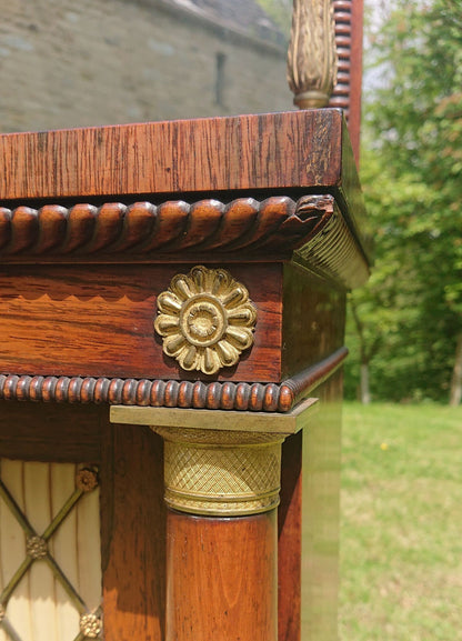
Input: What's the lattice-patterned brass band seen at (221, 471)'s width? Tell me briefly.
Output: Maybe 5.2 centimetres.
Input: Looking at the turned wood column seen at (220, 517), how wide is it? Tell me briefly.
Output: About 4.9 centimetres across.
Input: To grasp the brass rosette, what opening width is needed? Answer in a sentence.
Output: That'd be about 4.7 centimetres.
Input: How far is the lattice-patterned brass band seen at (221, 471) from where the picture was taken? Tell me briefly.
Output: Roughly 44.9 centimetres.
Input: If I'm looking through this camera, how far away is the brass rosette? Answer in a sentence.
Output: It's about 43.3 centimetres away.
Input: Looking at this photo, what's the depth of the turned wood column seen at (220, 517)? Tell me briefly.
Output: Depth: 44.7 centimetres.
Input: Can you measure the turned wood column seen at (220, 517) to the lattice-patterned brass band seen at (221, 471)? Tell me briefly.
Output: About 2.0 centimetres apart.
